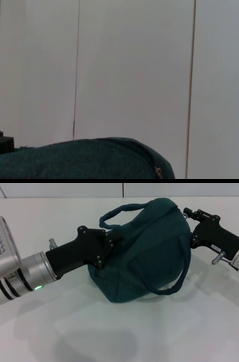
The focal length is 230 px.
measured depth of pixel <175, 13> (centimeters) = 49
greater camera distance (pixel <2, 76>, pixel <166, 84>) = pixel <2, 76>
range pixel <213, 134> to pixel <12, 18> (centimeters) = 106
nearer to lens (pixel <12, 18> / pixel <213, 134>) = pixel <213, 134>
